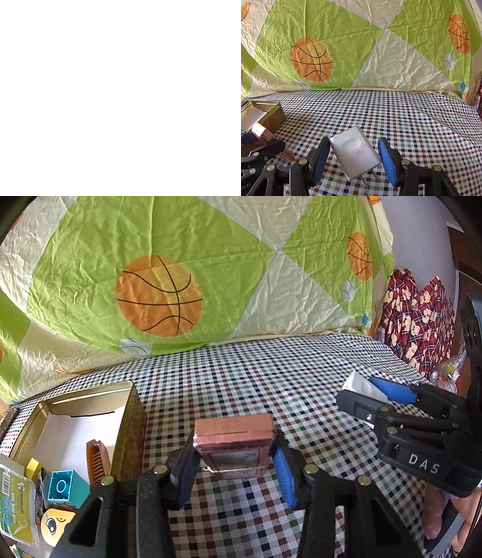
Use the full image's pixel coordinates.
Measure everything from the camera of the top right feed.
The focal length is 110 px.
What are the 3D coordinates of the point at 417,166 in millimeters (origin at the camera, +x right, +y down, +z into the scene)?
(46, 52, 69)

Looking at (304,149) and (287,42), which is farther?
(287,42)

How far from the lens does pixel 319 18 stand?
0.894 ft

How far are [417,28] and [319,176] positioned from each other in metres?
0.41

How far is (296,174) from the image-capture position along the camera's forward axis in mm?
53

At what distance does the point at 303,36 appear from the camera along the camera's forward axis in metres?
0.29

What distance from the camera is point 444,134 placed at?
198mm

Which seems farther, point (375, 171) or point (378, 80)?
point (378, 80)

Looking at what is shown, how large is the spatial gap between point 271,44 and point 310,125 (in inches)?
13.91

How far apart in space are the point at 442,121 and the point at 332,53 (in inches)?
14.44

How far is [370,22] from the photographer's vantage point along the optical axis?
0.925 feet

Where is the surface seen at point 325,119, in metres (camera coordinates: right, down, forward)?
(-0.087, 0.051, 0.263)

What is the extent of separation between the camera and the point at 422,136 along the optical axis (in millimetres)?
202

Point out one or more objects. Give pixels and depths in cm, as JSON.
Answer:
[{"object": "small-checked multicolour bedsheet", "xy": [407, 123], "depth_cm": 24.3}]

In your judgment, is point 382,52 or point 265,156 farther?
point 382,52

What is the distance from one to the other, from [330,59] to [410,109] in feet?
0.90

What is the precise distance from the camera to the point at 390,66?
0.34 meters

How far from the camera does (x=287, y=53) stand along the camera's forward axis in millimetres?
320
